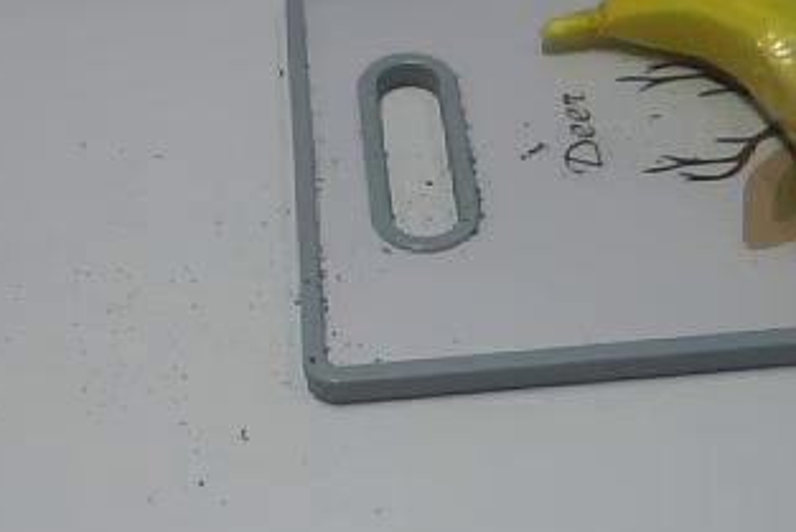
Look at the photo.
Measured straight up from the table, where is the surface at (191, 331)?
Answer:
0.00 m.
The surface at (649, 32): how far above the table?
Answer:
0.02 m.
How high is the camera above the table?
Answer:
0.32 m.
